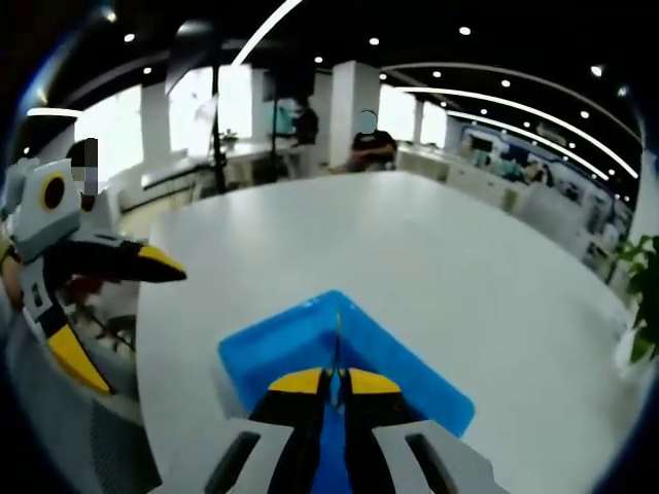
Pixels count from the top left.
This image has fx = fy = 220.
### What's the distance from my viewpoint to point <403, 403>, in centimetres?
Roughly 6.6 cm from the viewpoint.

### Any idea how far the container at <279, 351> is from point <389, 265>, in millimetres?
They're about 222 mm apart.

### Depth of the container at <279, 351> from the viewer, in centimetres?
It's roughly 19.2 cm from the lens.

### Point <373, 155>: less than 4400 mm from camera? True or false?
true

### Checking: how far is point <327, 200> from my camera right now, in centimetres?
58.6 cm or so.

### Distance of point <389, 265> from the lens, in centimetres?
34.2 cm, roughly.

